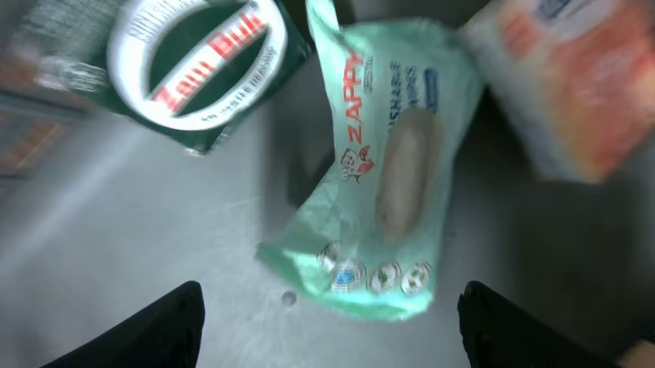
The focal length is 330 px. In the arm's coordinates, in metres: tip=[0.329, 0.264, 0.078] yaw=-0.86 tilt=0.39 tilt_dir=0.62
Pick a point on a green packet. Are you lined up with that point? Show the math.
Green packet: at (353, 254)
Going straight down, the gripper lands at: (325, 279)
Offset right in the image ≈ 0.009 m
Offset up in the image ≈ 0.009 m
Image right, in the arm's axes = (cos(yaw), sin(yaw)) = (cos(-0.86), sin(-0.86)) = (0.652, -0.758)
Image up, in the arm's axes = (-sin(yaw), cos(yaw)) = (0.758, 0.652)
Move = offset right × image right + offset up × image up = 0.009 × (0.652, -0.758) + 0.009 × (0.758, 0.652) = (0.013, -0.001) m
Target = tip + move = (0.329, 0.264) + (0.013, -0.001) = (0.342, 0.263) m
Distance to move = √(0.013² + (-0.001)²) = 0.013 m
Lined up (within 0.02 m)? 0.013 < 0.02, so yes
